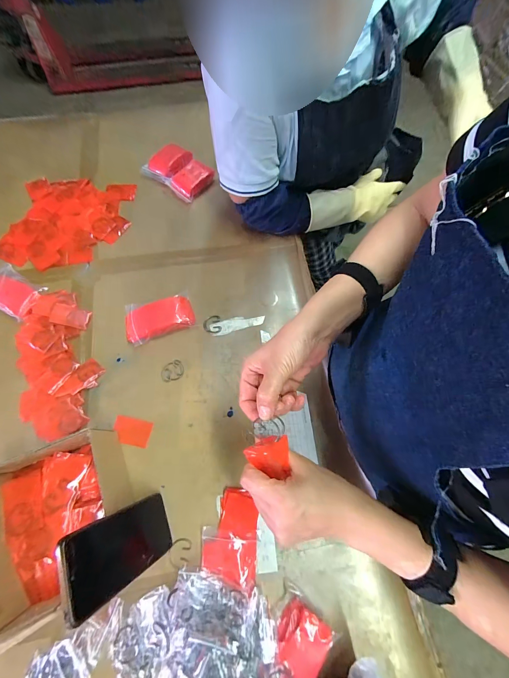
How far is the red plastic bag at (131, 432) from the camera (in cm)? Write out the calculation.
Opposite edges: (113, 428), (150, 435)
Real size ≈ 6.4 cm
Apparent size = √((150 - 113)² + (435 - 428)²) = 38 px
Focal length ≈ 270 px
Distance = focal length × real size / apparent size = 270 × 6.4 / 38 = 45.5 cm
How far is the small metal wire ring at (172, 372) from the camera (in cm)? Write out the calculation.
Opposite edges: (161, 371), (184, 371)
Real size ≈ 4.2 cm
Apparent size = 184 - 161 = 23 px
Distance = focal length × real size / apparent size = 270 × 4.2 / 23 = 49.3 cm
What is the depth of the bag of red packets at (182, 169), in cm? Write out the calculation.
Opposite edges: (153, 154), (206, 189)
Real size ≈ 15.6 cm
Apparent size = √((206 - 153)² + (189 - 154)²) = 64 px
Distance = focal length × real size / apparent size = 270 × 15.6 / 64 = 65.8 cm
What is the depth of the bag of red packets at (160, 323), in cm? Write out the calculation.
Opposite edges: (125, 330), (192, 307)
Real size ≈ 13.6 cm
Apparent size = √((192 - 125)² + (330 - 307)²) = 71 px
Distance = focal length × real size / apparent size = 270 × 13.6 / 71 = 51.7 cm
